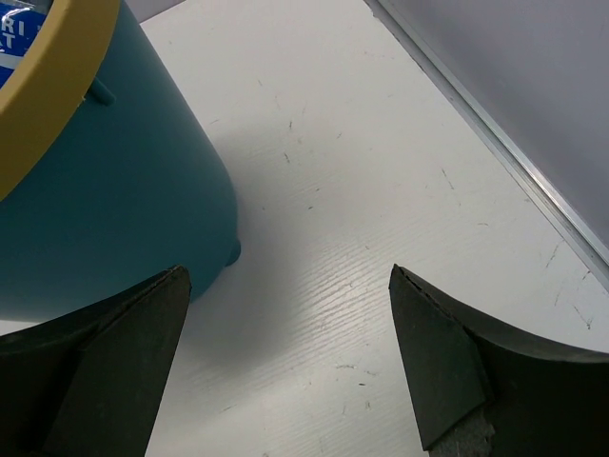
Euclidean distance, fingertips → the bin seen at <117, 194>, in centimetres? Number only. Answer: 10.9
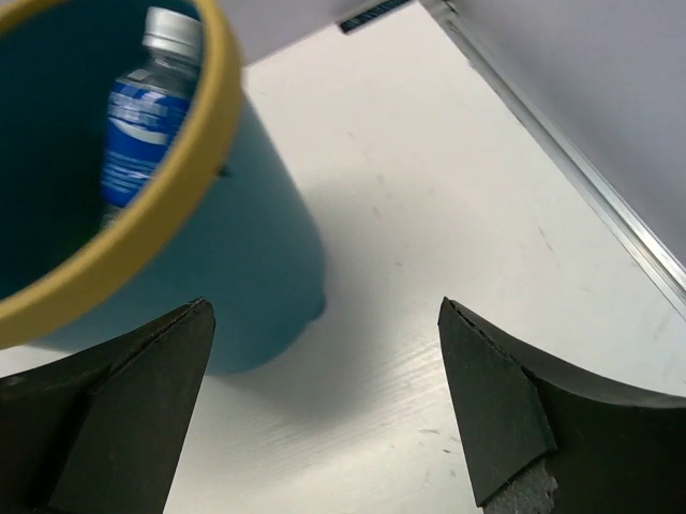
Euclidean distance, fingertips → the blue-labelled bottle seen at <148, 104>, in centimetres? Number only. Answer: 16.7
